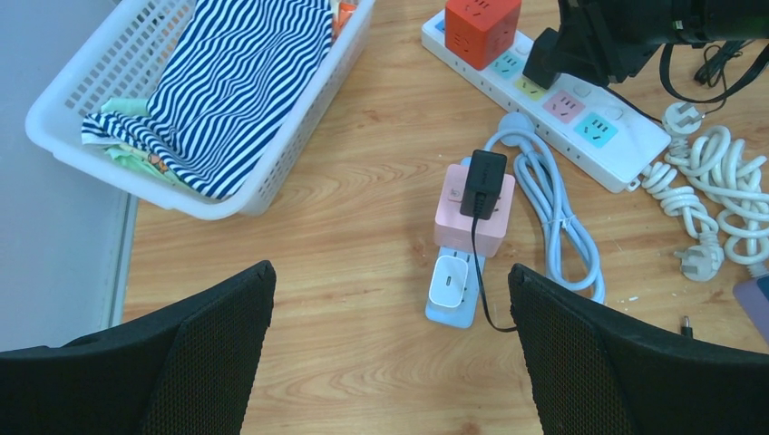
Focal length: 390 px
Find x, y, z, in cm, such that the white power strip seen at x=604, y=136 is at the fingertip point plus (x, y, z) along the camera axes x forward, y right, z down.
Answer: 25.3, 22.1, -10.7
